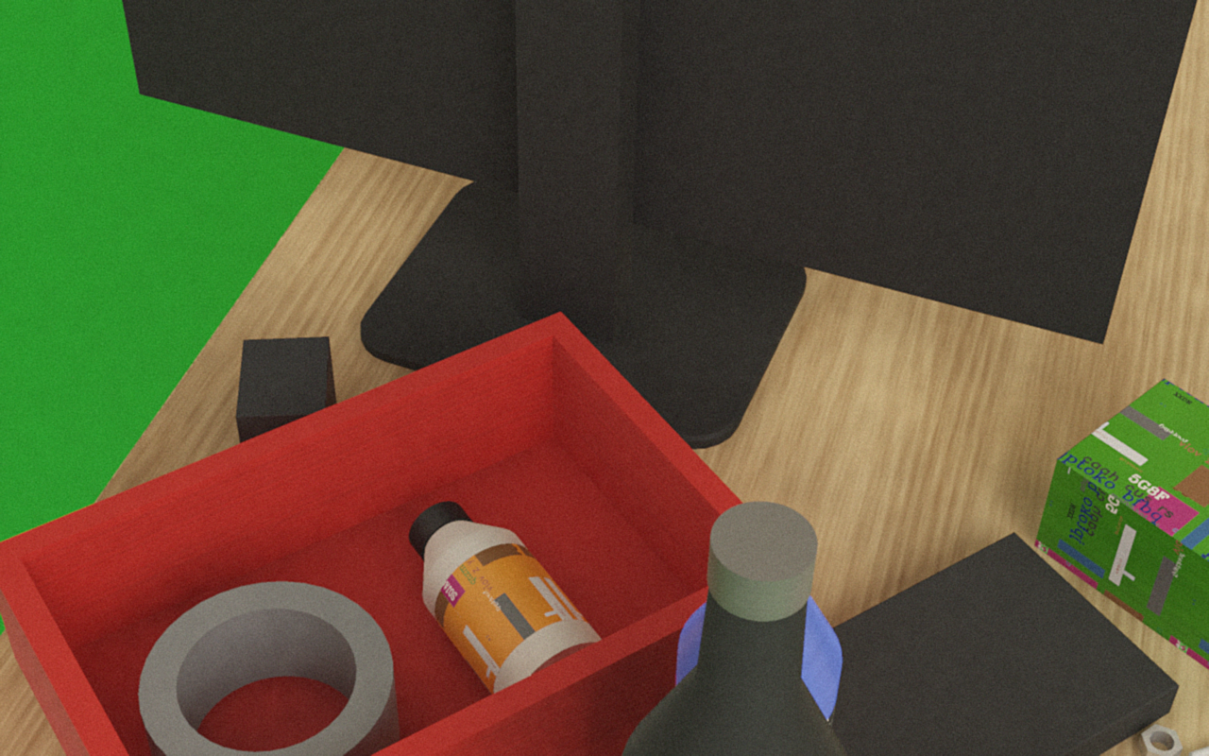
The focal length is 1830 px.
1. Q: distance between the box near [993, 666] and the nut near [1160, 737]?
About 81 mm
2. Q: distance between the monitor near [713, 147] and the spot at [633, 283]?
About 137 mm
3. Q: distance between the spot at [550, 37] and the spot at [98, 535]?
About 316 mm
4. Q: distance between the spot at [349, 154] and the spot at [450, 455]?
About 296 mm
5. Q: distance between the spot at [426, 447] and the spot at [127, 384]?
About 1386 mm
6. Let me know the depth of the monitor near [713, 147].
About 927 mm
